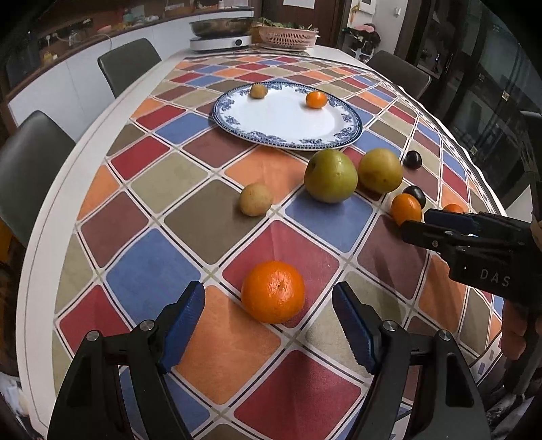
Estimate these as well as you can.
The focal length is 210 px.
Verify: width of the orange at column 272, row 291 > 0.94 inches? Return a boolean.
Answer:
true
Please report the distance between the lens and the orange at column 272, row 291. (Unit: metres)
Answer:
That's 0.113 metres.
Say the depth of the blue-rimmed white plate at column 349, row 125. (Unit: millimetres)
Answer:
Around 255 millimetres.
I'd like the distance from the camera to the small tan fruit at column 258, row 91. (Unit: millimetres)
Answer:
I'd say 279 millimetres.
